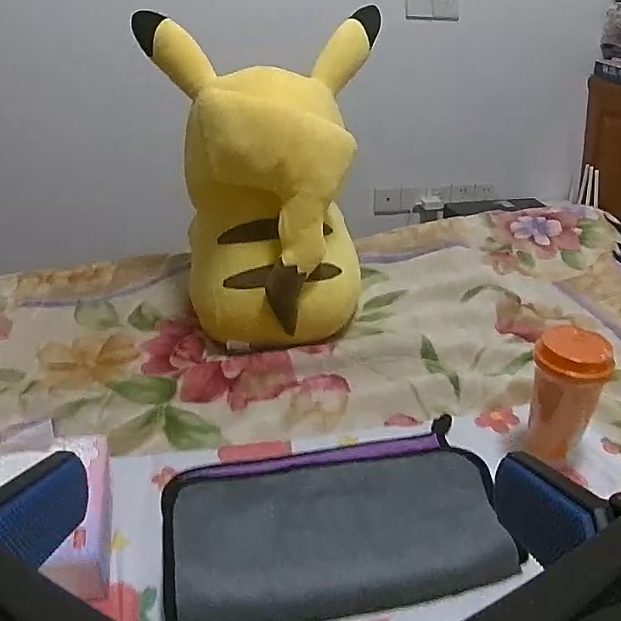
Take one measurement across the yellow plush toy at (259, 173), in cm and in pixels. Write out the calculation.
True span ≈ 37.1 cm
Edge pixels: (257, 66), (263, 346)
Span in pixels = √((263 - 257)² + (346 - 66)²) = 280 px
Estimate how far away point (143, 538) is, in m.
0.537
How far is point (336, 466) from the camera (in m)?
0.615
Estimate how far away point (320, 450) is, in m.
0.643
